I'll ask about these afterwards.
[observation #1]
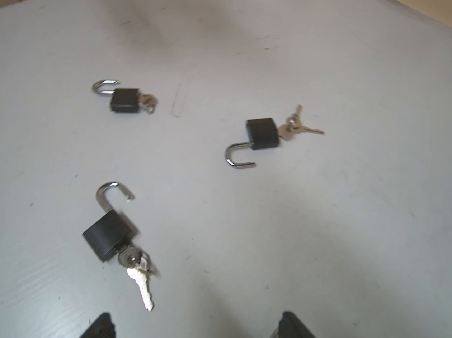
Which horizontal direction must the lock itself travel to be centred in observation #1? Right
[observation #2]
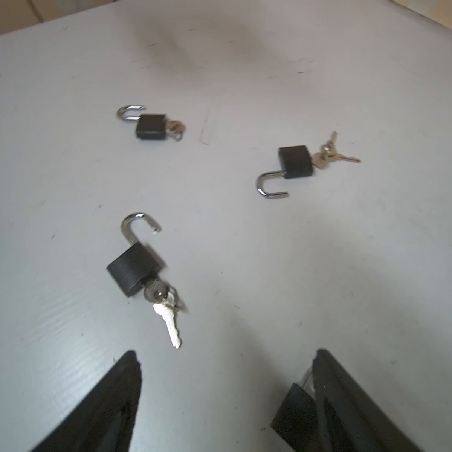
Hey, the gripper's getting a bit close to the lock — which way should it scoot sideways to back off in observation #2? Right
